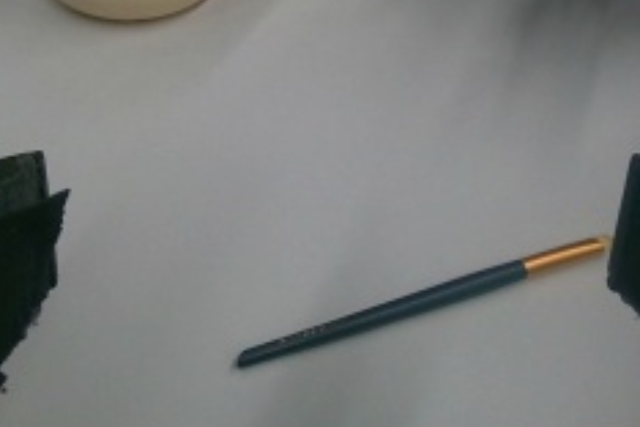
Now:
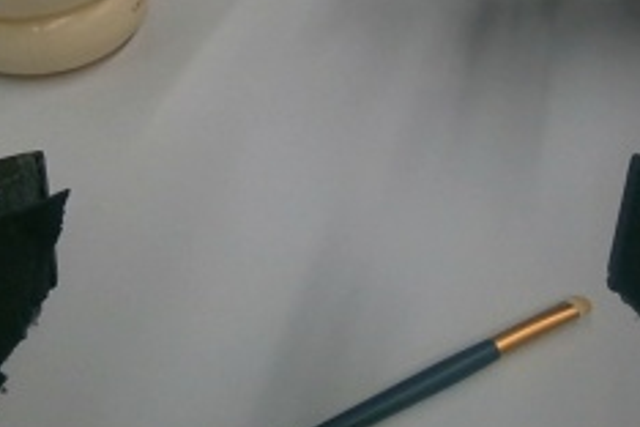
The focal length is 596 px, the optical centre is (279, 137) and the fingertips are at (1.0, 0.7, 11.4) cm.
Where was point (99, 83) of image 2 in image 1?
[178, 33]
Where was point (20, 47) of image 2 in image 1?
out of view
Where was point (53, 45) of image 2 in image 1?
out of view
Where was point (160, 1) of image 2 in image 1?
out of view
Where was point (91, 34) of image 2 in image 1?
out of view
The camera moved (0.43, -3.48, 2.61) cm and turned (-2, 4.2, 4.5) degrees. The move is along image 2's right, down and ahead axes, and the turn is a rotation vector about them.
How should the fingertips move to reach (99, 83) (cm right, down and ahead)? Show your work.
Same point in image 1: (178, 33)
Lens distortion: small
Corrected for the turn = (178, 33) rotated by (2, -4.2, -4.5) degrees = (123, 20)
Disparity in y = 20 - 83 = -63 px
Pixels from centre = 20 - 137 = -117 px
Depth = (focal length * move down - pixels from centre * move ahead) / disparity = (596 * (-3.48) - (-117) * 2.61) / (-63) = (-2074.08 - (-305.37)) / (-63) = -1768.71 / (-63) = 28.1 cm
Right of the camera = (x - centre x) * depth / focal length = (99 - 279) * 28.1 / 596 = -8.5 cm
Down from the camera = (y - centre y) * depth / focal length = (83 - 137) * 28.1 / 596 = -2.5 cm
Offset = (right, down, depth) - fingertips = (-8.5, -2.5, 28.1) - (1.0, 0.7, 11.4) = (-9.5, -3.2, 16.7) cm
Between the fingers? no
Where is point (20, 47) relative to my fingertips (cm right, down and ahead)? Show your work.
Same point in image 1: out of view, so can't triangulate
Depth by eye ≈ 26.2 cm
Right of the camera = (x - centre x) * depth / focal length = (20 - 279) * 26.2 / 596 = -11.4 cm
Down from the camera = (y - centre y) * depth / focal length = (47 - 137) * 26.2 / 596 = -4.0 cm
Offset = (right, down, depth) - fingertips = (-11.4, -4.0, 26.2) - (1.0, 0.7, 11.4) = (-12.4, -4.7, 14.8) cm
Between the fingers? no
